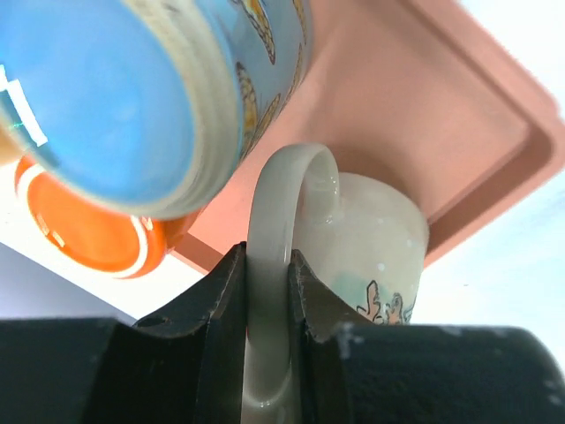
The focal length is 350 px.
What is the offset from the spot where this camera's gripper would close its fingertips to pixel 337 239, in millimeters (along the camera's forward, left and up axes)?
(24, -33, 5)

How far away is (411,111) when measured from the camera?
0.187 metres

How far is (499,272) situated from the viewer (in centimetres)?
24.9

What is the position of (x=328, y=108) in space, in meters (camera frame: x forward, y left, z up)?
(0.197, -0.027, 0.061)

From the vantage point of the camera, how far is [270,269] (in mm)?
114

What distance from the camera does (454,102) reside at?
179 millimetres

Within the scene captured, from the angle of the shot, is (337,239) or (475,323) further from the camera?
(475,323)

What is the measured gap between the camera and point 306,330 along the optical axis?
33 mm

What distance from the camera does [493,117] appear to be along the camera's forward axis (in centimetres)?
17.8

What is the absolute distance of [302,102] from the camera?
0.650 ft

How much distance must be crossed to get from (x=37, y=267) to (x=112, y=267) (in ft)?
0.944

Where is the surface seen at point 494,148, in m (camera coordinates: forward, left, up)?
(0.186, -0.116, 0.036)

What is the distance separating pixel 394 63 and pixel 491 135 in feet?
0.213

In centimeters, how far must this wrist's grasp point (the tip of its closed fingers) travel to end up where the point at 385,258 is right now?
6.8

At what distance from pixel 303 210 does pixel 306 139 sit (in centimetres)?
6.2

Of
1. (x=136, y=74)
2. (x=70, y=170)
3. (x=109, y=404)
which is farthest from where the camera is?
(x=70, y=170)

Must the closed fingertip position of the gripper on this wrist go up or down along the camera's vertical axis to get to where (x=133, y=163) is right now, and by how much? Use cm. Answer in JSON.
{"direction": "up", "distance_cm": 3.3}

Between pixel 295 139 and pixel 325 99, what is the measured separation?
3.0cm

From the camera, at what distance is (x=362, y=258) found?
17.5 centimetres

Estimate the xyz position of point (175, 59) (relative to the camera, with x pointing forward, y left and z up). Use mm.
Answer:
(81, 25, 37)

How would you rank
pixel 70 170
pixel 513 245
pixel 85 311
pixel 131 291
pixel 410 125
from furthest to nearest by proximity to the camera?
pixel 85 311, pixel 131 291, pixel 513 245, pixel 410 125, pixel 70 170

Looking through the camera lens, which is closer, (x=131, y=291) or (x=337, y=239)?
(x=337, y=239)

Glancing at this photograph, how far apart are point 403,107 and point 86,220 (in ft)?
0.574

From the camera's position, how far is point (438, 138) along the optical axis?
19.1cm

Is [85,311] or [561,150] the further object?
[85,311]

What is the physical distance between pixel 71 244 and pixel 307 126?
5.76 inches

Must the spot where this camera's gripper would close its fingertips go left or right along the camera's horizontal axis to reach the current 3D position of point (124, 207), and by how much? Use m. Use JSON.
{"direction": "left", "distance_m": 0.047}
